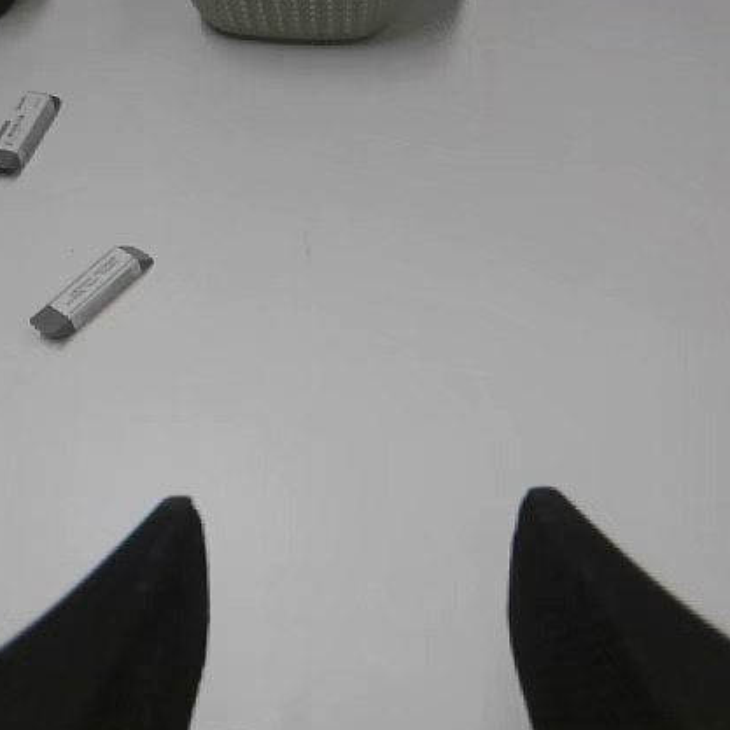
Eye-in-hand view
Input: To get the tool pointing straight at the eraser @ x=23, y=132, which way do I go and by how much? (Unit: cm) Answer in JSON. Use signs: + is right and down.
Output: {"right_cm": -17.3, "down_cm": -0.3}
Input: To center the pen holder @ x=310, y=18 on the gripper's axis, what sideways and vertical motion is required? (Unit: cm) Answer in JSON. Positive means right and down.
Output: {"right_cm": -2.1, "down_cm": -5.8}
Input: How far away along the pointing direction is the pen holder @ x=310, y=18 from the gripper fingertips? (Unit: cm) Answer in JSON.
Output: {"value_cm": 43.6}
